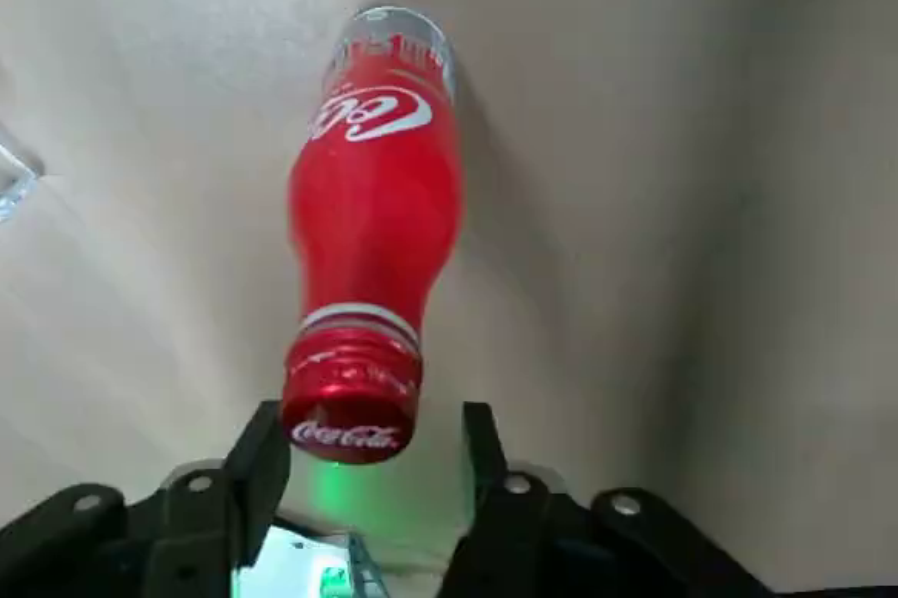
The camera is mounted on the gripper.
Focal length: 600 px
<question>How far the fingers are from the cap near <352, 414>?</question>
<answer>About 48 mm straight-line.</answer>
